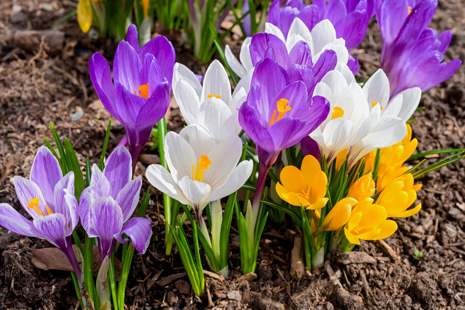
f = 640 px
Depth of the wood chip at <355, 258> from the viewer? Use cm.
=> 44.4 centimetres
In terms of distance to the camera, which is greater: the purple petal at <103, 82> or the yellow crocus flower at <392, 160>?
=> the yellow crocus flower
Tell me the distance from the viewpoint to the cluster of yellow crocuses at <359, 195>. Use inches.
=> 15.3 inches
